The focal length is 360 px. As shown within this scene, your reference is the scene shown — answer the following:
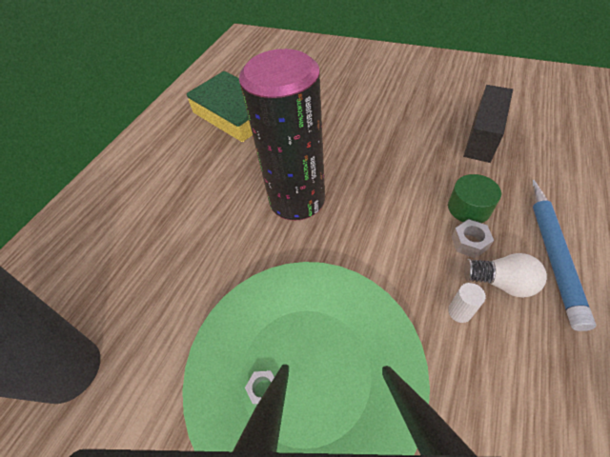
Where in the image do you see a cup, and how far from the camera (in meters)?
(40, 348), 0.201 meters

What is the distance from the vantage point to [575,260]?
0.918 feet

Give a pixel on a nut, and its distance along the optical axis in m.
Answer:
(254, 382), 0.233 m

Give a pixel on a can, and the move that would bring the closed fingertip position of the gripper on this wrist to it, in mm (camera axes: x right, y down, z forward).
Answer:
(287, 129), offset (-24, -123, 97)

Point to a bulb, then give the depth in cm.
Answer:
(509, 273), 24.9 cm

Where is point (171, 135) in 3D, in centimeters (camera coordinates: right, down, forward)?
(-15.5, -10.7, 41.1)

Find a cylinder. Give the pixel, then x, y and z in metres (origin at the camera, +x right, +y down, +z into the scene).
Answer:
(474, 198), at (0.139, -0.025, 0.293)

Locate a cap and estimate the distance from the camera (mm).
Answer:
(466, 302), 235 mm

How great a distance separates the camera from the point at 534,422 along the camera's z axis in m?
0.218

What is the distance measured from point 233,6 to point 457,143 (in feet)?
8.639

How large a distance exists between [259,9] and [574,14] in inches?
75.00

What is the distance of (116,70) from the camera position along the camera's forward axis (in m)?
2.066

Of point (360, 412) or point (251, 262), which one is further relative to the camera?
point (251, 262)

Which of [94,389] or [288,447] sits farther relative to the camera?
[94,389]

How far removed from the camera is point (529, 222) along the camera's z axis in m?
0.304

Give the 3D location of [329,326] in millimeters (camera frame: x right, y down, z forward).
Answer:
(18, 71, 260)

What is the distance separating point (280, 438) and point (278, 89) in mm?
215

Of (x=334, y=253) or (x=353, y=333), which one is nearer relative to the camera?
(x=353, y=333)

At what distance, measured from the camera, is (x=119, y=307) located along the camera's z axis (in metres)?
0.286

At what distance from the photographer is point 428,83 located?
1.419 feet

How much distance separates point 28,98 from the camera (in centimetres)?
196.2

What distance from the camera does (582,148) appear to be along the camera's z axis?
35.0cm

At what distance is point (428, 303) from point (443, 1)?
8.616 feet
